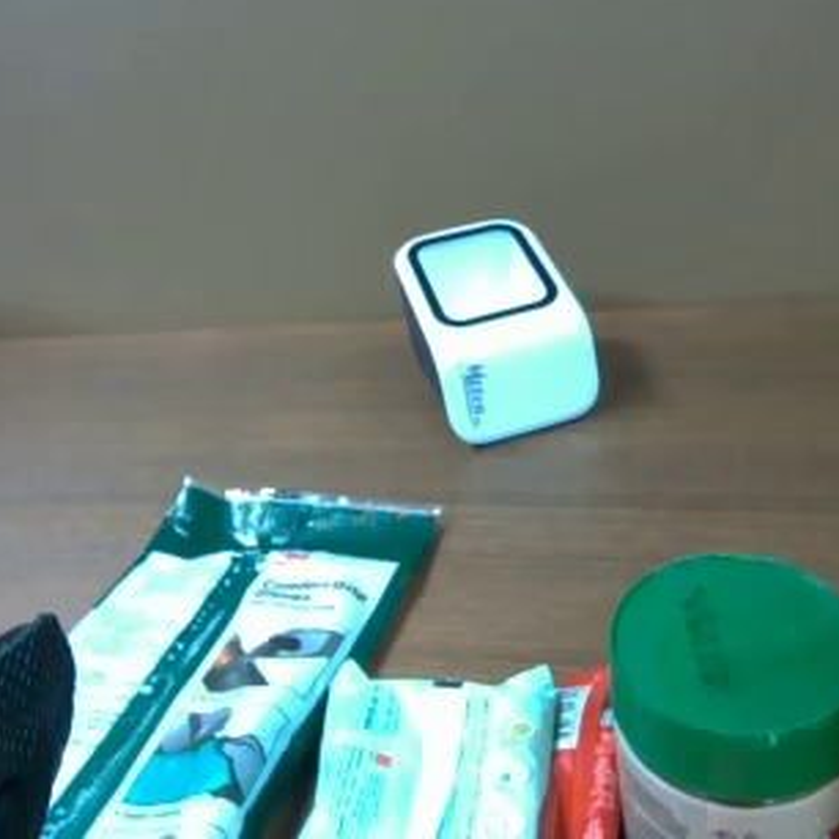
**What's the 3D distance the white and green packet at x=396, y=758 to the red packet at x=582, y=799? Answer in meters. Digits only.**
0.060

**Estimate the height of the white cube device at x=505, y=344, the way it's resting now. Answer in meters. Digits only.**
0.086

